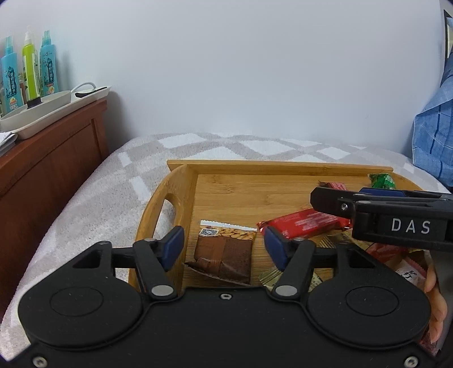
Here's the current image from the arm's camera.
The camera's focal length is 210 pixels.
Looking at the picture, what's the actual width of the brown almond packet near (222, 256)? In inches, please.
1.8
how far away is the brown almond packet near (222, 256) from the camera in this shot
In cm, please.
15.9
